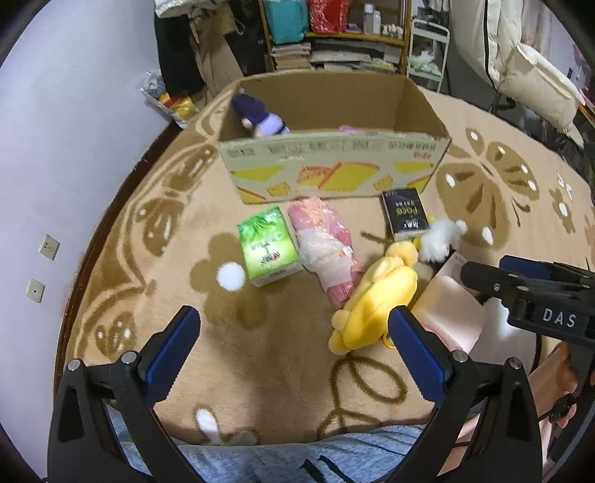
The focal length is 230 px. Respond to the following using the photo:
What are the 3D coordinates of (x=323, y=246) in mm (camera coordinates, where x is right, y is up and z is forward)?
(30, -4, 236)

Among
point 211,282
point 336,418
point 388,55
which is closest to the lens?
point 336,418

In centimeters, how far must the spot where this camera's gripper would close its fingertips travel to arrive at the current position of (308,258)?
10.5

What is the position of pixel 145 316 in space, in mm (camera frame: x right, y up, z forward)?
(-184, -92, 230)

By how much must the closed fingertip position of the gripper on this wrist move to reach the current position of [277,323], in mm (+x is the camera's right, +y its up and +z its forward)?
(-17, -48, 92)

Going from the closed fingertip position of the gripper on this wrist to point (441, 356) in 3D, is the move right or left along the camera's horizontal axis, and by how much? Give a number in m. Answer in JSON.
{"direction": "right", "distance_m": 0.053}

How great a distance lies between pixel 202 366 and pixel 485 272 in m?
0.270

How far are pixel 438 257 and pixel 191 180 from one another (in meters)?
0.359

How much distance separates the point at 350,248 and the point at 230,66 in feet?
3.709

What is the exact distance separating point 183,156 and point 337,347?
0.397m

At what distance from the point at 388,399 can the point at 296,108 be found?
389mm

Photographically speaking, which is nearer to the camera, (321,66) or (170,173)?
(170,173)

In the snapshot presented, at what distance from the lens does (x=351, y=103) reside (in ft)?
0.950

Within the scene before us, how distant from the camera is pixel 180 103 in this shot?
89.6 cm

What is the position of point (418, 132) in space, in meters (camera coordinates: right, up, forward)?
(0.165, 0.145, 0.245)

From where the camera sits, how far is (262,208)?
29.0cm

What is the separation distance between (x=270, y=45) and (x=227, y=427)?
1.320 metres

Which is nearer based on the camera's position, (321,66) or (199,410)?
(199,410)

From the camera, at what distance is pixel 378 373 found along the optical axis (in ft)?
0.628

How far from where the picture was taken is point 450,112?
14.65 inches

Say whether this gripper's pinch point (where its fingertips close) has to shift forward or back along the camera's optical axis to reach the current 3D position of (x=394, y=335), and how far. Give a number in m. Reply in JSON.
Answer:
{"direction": "back", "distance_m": 0.035}

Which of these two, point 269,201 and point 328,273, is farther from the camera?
point 269,201

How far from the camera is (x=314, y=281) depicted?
0.241 metres

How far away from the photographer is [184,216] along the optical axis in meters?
0.298

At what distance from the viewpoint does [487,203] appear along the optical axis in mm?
261

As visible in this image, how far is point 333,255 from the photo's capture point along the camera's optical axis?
0.230m

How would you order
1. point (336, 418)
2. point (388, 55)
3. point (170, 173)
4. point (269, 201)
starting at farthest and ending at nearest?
1. point (388, 55)
2. point (170, 173)
3. point (269, 201)
4. point (336, 418)
